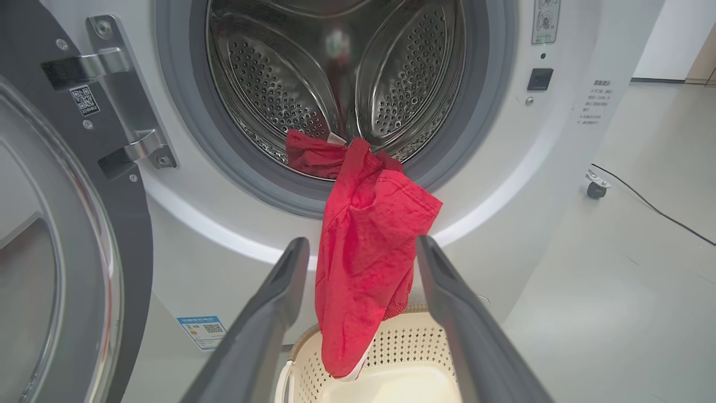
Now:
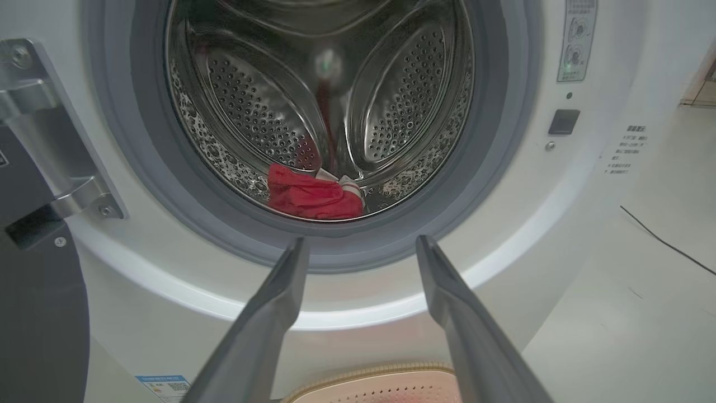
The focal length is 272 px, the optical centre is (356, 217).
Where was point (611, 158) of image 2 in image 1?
[582, 109]
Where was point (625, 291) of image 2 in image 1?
[621, 257]
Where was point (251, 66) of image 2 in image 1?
[267, 47]
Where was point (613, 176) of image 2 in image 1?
[586, 126]
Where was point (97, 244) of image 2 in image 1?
[155, 190]
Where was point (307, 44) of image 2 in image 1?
[318, 25]
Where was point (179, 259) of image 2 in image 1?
[219, 206]
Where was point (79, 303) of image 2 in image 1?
[147, 230]
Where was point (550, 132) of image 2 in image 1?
[528, 88]
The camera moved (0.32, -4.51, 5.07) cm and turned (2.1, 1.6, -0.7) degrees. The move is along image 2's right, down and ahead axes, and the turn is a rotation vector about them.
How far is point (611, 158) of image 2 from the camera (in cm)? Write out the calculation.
In image 1: (582, 109)
Lens distortion: too large to triangulate
Depth ~ 22.4 cm
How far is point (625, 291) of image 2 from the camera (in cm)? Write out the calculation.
In image 1: (621, 257)
Lens distortion: too large to triangulate
Depth ~ 65.9 cm
